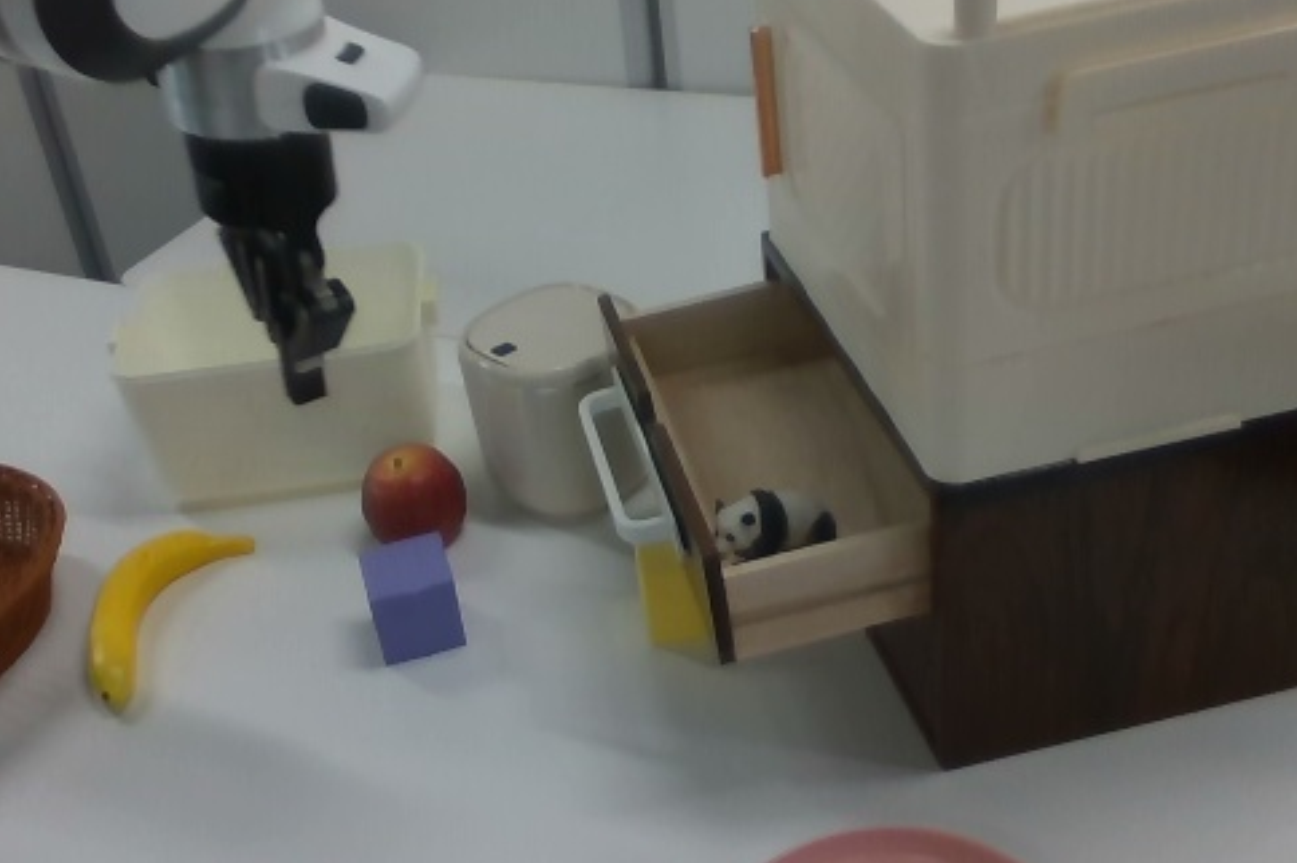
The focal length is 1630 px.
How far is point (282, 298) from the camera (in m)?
0.892
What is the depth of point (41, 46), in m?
0.705
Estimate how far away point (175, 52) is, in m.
0.743
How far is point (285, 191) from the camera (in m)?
0.843
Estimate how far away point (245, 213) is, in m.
0.846
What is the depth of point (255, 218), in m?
0.847
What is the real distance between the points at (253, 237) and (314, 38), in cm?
12.8
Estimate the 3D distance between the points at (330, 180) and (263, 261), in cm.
5.7
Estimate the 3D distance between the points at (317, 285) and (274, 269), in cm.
3.3
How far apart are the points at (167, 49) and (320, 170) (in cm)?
13.6
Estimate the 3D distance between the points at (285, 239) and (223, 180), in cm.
4.4
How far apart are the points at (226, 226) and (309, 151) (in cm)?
6.0
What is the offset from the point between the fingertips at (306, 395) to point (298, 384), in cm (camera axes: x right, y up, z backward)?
-0.2, 0.6, 1.7
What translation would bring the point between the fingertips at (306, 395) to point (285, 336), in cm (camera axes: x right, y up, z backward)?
-0.4, 3.1, 4.6
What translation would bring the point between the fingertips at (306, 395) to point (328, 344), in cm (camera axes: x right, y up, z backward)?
2.0, 2.7, 4.7
